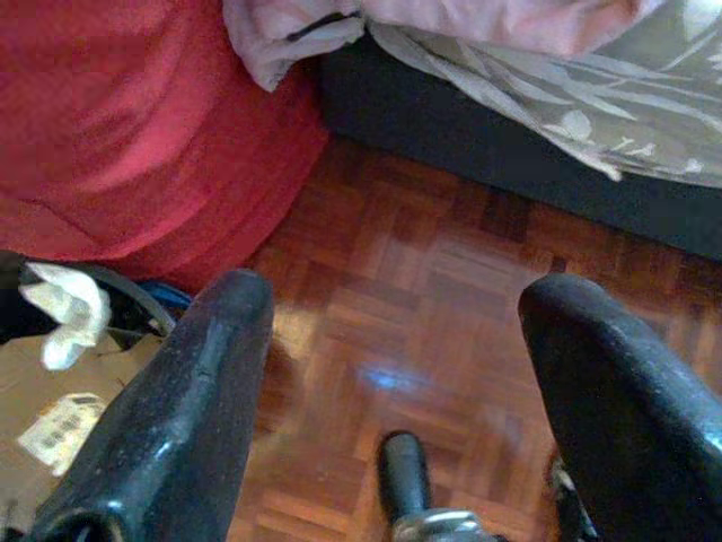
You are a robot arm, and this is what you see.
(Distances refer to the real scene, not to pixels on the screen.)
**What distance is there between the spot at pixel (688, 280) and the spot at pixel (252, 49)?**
Roughly 718mm.

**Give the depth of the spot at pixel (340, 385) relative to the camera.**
680mm, roughly.

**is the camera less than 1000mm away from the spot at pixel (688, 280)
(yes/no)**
Yes

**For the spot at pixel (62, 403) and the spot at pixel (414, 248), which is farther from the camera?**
The spot at pixel (414, 248) is further.

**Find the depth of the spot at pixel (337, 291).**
706mm.

